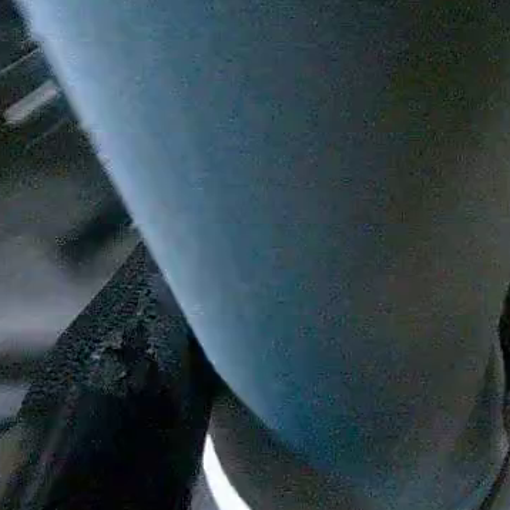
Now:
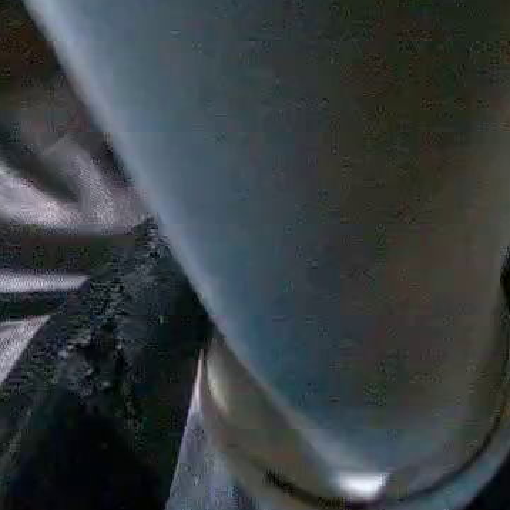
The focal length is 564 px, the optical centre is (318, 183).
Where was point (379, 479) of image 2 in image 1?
out of view
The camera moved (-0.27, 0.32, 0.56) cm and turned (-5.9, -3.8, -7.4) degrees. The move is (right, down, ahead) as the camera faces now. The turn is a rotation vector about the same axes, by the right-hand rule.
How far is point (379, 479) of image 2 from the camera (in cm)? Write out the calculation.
In image 1: out of view, so can't triangulate
Depth by eye ≈ 8.7 cm
